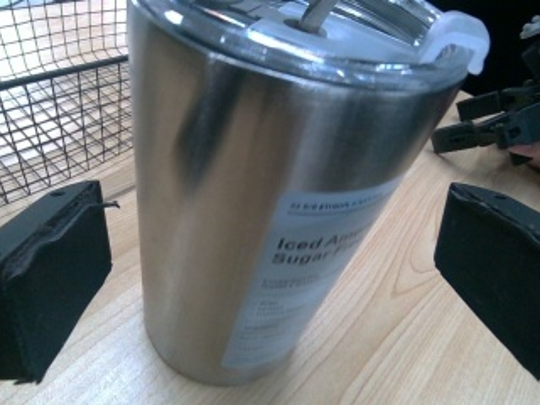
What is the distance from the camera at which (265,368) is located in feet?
0.567

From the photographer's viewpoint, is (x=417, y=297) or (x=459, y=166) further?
(x=459, y=166)

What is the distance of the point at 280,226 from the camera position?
0.307ft

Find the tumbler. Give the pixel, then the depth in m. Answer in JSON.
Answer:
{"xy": [264, 184], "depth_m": 0.084}

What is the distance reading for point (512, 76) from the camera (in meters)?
0.547

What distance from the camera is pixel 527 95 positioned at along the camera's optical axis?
0.344 metres

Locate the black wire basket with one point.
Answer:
(2, 127)

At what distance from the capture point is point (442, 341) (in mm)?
223

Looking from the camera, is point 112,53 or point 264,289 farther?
point 112,53

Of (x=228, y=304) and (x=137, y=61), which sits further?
(x=228, y=304)

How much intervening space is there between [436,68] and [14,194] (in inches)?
10.17

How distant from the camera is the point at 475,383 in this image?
208 millimetres

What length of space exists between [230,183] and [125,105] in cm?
28.4

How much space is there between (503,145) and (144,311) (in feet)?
1.021

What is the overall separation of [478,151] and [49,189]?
15.63 inches

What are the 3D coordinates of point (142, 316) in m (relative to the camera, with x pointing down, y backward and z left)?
(0.062, -0.196, 0.070)

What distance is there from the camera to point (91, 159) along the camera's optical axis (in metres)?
0.270

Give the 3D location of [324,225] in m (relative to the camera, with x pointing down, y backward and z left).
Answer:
(0.006, -0.096, -0.014)

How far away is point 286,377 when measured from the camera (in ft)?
0.621
